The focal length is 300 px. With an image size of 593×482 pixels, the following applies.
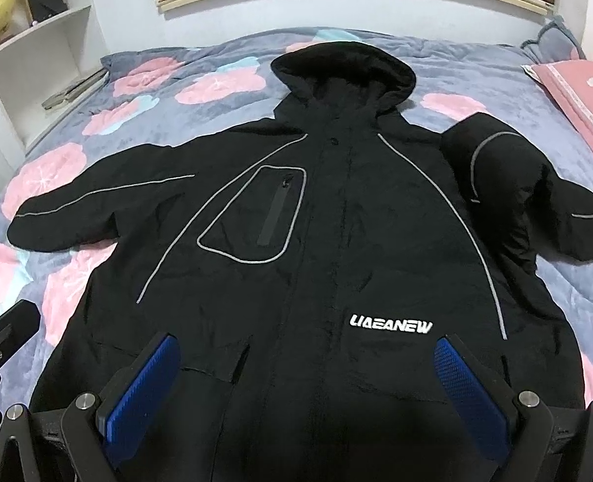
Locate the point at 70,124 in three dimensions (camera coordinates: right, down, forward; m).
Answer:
(-0.710, -0.369, 0.697)

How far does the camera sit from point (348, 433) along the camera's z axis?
19.2cm

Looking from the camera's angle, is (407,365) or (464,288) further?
(464,288)

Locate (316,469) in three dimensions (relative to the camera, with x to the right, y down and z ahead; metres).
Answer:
(0.013, 0.167, 0.175)

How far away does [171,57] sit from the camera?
0.871 meters

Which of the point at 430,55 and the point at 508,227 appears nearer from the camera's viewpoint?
the point at 508,227

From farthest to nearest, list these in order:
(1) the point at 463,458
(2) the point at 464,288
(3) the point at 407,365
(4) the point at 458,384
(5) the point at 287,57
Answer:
(5) the point at 287,57 > (2) the point at 464,288 > (3) the point at 407,365 > (1) the point at 463,458 > (4) the point at 458,384

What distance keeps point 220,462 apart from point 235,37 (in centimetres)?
112.5

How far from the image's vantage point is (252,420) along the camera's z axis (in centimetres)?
20.5

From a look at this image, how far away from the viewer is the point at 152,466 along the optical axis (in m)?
0.171

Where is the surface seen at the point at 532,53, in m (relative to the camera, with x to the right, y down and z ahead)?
(0.770, -0.637, 0.623)

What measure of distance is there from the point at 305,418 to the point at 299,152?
34.7 centimetres

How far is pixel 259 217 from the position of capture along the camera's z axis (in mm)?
343

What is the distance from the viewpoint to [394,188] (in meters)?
0.370

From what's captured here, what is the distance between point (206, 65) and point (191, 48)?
0.200m

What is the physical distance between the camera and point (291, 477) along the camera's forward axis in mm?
172

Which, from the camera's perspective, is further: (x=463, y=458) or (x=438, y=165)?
(x=438, y=165)

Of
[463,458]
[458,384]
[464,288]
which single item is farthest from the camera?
[464,288]

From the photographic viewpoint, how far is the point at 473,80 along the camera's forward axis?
1.991ft

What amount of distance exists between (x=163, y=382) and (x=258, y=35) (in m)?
1.054

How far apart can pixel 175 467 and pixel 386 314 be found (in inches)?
8.92

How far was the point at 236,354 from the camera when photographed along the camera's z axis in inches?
9.40

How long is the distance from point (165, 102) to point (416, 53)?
707 mm
